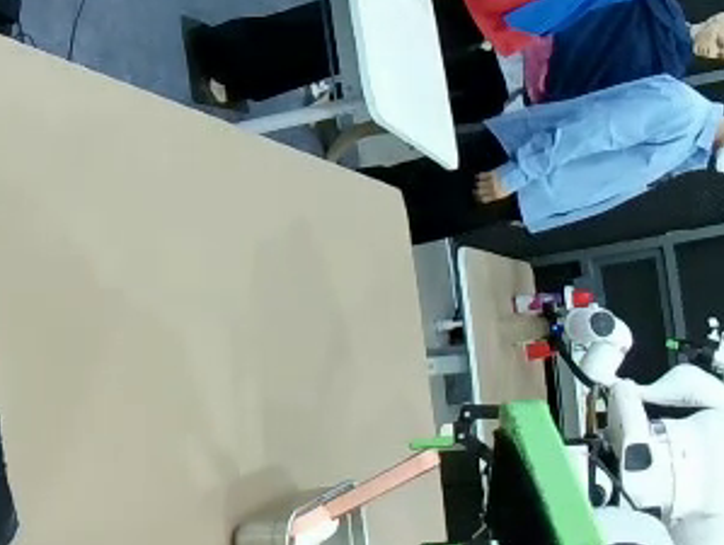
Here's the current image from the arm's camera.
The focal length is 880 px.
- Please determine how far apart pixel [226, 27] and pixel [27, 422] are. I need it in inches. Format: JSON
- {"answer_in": 86.6}
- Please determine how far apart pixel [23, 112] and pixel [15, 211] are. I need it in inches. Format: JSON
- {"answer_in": 2.6}
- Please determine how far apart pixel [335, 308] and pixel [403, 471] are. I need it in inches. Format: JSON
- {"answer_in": 11.4}
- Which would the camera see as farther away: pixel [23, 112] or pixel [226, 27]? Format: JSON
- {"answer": "pixel [226, 27]"}
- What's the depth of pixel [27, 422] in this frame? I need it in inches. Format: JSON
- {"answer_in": 19.4}
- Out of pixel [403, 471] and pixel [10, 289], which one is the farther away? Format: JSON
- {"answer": "pixel [403, 471]"}
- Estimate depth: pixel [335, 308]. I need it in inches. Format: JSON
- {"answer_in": 39.3}
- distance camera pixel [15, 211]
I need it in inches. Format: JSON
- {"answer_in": 19.9}
